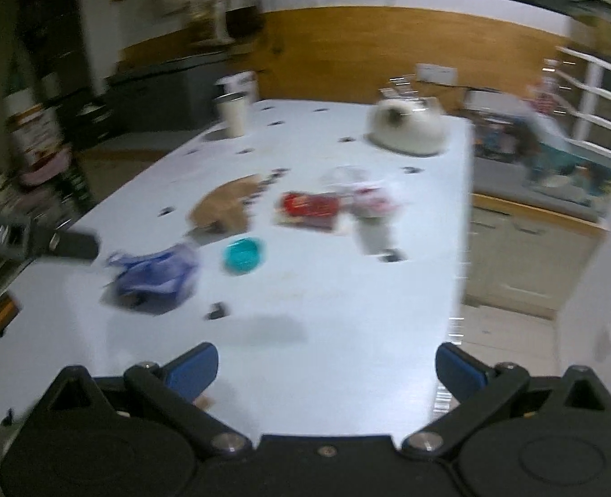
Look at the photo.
farther target (pixel [312, 361], pixel [284, 54]) ... pixel [284, 54]
closer to camera (pixel [274, 115] vs pixel [459, 248]) ... pixel [459, 248]
front-most of pixel [421, 197], pixel [389, 53] ... pixel [421, 197]
point-to-point distance pixel [312, 361]–pixel [274, 115] ... 32.2 inches
depth of pixel [57, 302] ... 16.1 inches
